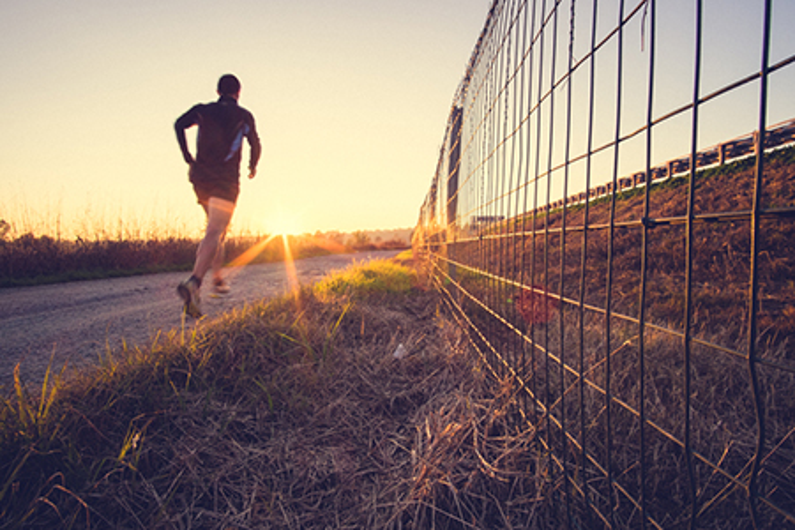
How long is the silhouetted figure in reality? Tell me briefly. -> It's about 172 cm long.
The silhouetted figure — how wide is it in reality? Tell me briefly. -> Looks like 45 cm.
Range to the silhouetted figure? Tell me briefly. -> Its depth is about 309 cm.
